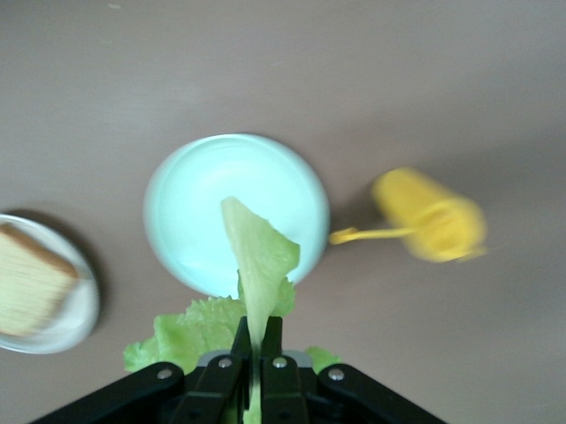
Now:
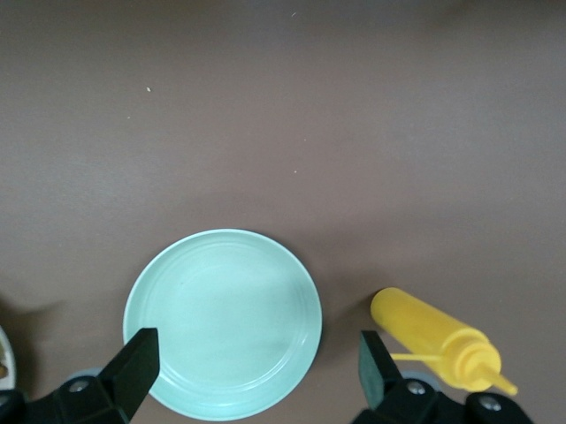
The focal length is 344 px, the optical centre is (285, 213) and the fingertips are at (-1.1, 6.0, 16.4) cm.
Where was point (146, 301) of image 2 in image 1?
[170, 210]
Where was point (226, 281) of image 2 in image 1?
[234, 183]
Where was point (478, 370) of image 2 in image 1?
[453, 238]
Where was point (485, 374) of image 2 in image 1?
[460, 241]
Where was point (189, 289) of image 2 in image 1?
[204, 195]
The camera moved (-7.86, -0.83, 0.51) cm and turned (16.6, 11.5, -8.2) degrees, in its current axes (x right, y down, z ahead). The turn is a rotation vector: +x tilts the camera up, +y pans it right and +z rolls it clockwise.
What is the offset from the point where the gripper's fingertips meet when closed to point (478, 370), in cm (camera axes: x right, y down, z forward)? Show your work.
Same point in image 1: (453, 238)
Lens distortion: small
Corrected for the turn = (453, 238) rotated by (-16.6, -11.5, 8.2) degrees = (371, 357)
Shift in x = 371 - 478 = -107 px
Pixels from centre = 371 - 285 = 86 px
Depth = (focal length * move right - pixels from centre * move ahead) / shift = (344 * (-7.86) - 86 * 0.51) / (-107) = (-2703.84 - 43.86) / (-107) = -2747.7 / (-107) = 25.7 cm
Right of the camera ~ 14.7 cm
Down from the camera ~ 11.9 cm
Offset = (right, down, depth) - fingertips = (14.7, 11.9, 25.7) - (-1.1, 6.0, 16.4) = (15.8, 5.9, 9.3) cm
Is that point where the fingertips would close? no
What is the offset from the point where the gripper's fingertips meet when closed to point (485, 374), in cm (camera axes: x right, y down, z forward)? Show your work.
Same point in image 1: (460, 241)
Lens distortion: small
Corrected for the turn = (460, 241) rotated by (-16.6, -11.5, 8.2) degrees = (377, 361)
Shift in x = 377 - 485 = -108 px
Pixels from centre = 377 - 285 = 92 px
Depth = (focal length * move right - pixels from centre * move ahead) / shift = (344 * (-7.86) - 92 * 0.51) / (-108) = (-2703.84 - 46.92) / (-108) = -2750.76 / (-108) = 25.5 cm
Right of the camera ~ 15.0 cm
Down from the camera ~ 12.2 cm
Offset = (right, down, depth) - fingertips = (15.0, 12.2, 25.5) - (-1.1, 6.0, 16.4) = (16.1, 6.2, 9.1) cm
Is that point where the fingertips would close? no
